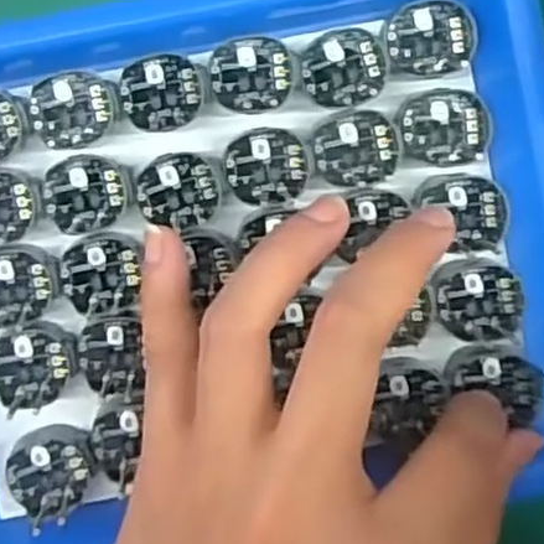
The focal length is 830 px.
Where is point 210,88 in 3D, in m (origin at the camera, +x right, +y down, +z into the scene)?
(-0.019, -0.058, 0.259)

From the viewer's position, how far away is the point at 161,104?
0.26 meters

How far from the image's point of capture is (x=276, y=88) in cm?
26.2

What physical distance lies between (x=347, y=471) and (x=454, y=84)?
4.93 inches

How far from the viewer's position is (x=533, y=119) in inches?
10.25

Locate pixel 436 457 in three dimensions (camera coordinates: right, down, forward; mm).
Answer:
(42, 46, 235)

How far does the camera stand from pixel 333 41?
260mm

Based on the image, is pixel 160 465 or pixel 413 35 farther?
pixel 413 35

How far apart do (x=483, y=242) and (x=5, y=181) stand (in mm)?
154

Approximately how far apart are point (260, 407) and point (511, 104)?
122mm

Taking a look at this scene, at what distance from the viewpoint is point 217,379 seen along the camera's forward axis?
21.8 centimetres

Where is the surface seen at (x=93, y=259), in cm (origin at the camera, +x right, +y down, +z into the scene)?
(-5.7, -0.4, 26.4)

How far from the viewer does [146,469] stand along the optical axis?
242mm

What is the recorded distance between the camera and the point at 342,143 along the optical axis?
0.27m

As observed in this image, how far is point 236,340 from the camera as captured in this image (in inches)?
8.59

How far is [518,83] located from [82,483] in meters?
0.18

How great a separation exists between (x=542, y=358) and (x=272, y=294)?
0.349 feet

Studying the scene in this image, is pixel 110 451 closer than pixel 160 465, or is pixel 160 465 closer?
pixel 160 465

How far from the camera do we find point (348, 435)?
0.22 meters

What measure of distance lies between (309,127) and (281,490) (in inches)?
4.35

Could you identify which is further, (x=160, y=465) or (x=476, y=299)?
(x=476, y=299)
